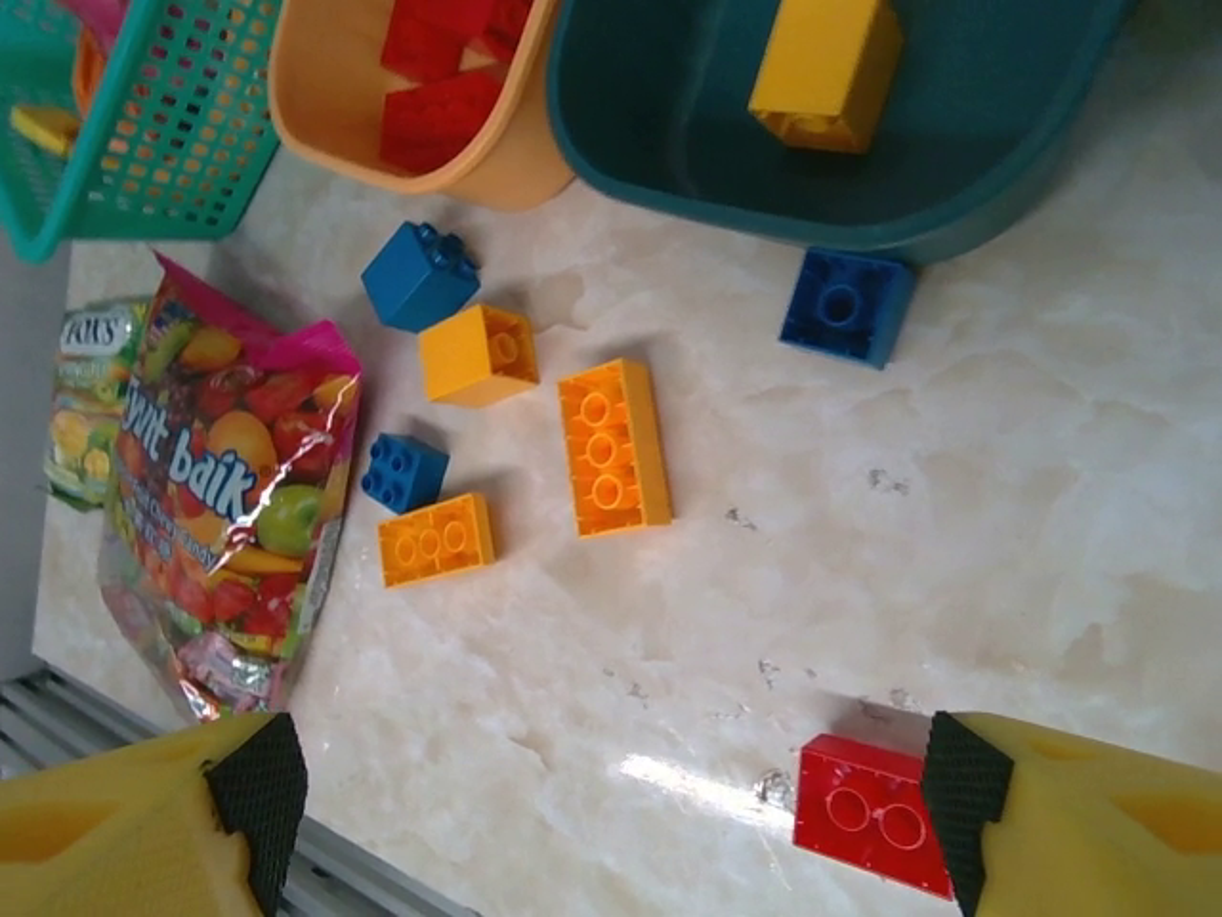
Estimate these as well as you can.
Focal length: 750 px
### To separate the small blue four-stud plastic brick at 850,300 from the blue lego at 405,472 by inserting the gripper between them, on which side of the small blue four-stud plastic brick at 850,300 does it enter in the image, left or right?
left

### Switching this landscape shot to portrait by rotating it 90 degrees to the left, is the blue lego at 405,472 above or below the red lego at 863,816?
below

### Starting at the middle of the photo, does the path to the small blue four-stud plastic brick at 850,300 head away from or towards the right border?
towards

